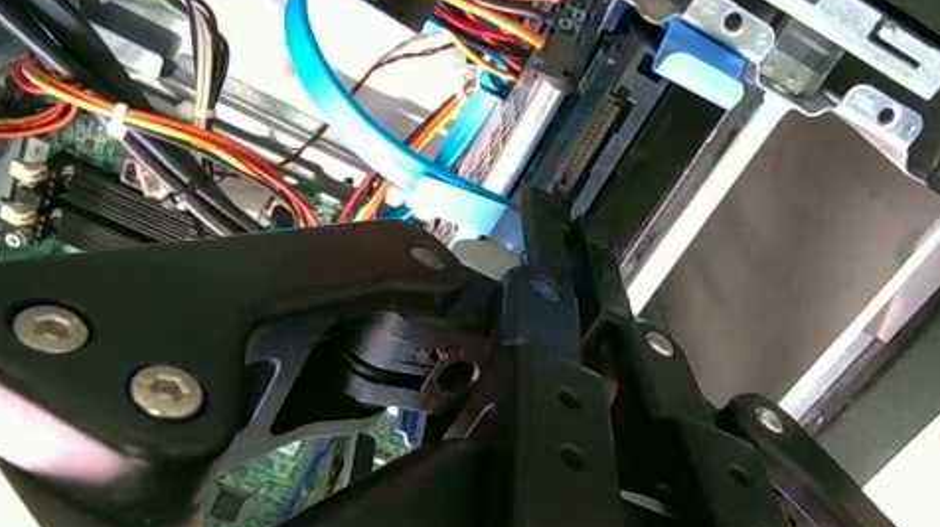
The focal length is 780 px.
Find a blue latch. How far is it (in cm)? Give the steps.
Location: (705, 44)
Opposite edges: (660, 42), (743, 85)
Size in the image = √((743 − 660)² + (85 − 42)²) = 93 px
Actual size ≈ 1.7 cm
Depth = focal length × actual size ÷ size in the image = 780 × 1.7 ÷ 93 = 14.3 cm
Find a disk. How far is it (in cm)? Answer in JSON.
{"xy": [595, 129], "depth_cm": 15.7}
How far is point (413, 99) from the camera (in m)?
0.307
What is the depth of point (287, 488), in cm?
39.4
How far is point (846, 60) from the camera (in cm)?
14.3
